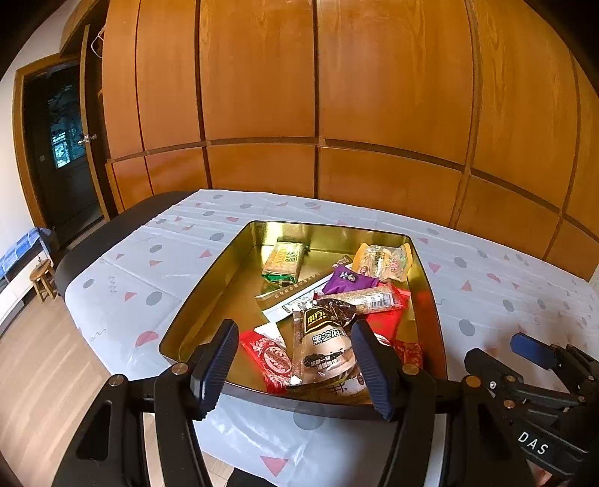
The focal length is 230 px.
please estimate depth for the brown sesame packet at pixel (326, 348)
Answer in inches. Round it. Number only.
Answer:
8
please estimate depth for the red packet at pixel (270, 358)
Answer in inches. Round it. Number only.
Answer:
9
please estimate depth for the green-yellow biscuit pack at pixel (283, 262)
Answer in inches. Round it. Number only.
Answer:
13
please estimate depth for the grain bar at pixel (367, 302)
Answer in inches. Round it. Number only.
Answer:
10
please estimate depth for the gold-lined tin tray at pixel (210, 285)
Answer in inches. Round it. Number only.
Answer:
11
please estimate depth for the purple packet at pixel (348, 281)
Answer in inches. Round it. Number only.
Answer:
12
